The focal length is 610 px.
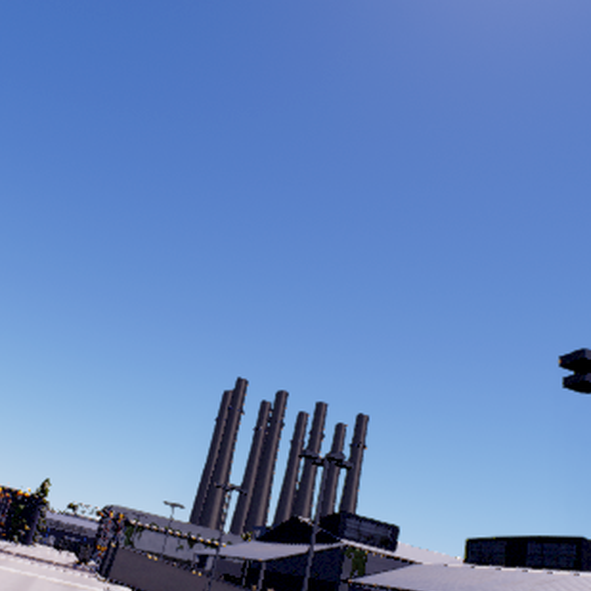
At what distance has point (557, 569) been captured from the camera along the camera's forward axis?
3713 centimetres

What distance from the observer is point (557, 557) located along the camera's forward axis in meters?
37.7

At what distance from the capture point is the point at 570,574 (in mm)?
32028

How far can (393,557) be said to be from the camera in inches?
1717

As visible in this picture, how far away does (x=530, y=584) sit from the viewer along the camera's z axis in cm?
3088

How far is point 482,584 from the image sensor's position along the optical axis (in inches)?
1283

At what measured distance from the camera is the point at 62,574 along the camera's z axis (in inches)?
2501

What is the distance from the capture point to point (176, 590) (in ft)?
147
